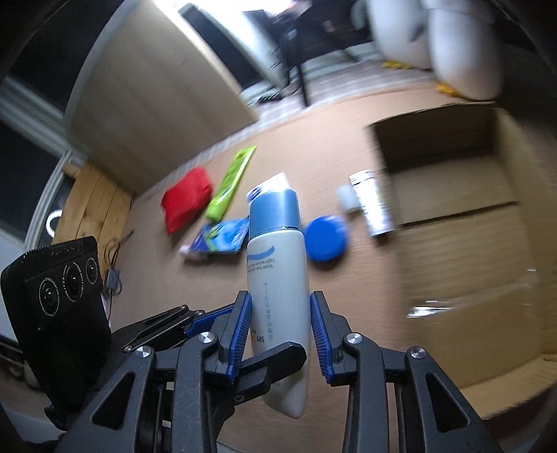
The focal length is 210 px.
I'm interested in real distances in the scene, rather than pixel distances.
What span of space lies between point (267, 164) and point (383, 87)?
0.252 metres

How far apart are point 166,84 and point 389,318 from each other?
0.562m

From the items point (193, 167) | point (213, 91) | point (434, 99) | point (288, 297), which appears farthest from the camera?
point (193, 167)

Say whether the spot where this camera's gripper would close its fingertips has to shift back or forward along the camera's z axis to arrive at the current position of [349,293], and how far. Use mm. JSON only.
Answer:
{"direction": "forward", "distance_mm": 72}

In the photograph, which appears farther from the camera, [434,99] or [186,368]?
[434,99]

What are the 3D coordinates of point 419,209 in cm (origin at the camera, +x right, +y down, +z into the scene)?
(14.1, -3.3, 18.3)

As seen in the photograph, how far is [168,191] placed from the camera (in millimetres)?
390

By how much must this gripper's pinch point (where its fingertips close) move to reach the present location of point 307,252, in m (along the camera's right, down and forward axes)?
(0.028, -0.025, 0.099)

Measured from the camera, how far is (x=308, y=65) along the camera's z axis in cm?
38.5

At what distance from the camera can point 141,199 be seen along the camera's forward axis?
0.657 meters

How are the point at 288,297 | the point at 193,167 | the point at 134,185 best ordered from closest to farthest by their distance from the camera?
the point at 288,297 < the point at 193,167 < the point at 134,185

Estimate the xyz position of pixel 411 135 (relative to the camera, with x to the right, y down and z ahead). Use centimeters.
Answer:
(13.9, -11.2, 17.5)

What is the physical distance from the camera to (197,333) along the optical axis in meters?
0.137

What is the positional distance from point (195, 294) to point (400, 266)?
292 millimetres

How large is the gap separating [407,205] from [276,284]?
16.5cm

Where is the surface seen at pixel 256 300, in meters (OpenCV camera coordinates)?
(-0.014, 0.034, 0.121)

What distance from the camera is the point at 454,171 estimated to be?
6.62 inches

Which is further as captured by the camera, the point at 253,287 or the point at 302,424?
the point at 302,424

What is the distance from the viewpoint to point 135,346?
11.0cm

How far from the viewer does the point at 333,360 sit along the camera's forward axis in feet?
0.230

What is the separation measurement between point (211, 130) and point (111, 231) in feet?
1.823

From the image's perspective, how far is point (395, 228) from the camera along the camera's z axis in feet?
0.628

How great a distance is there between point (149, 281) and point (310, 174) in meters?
0.407

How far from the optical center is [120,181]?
2.209 feet

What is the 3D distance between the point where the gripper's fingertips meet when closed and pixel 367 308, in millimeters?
104

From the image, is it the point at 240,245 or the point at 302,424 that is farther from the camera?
the point at 240,245

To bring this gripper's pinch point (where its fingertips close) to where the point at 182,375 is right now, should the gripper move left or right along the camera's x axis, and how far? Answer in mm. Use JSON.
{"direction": "left", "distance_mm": 34}
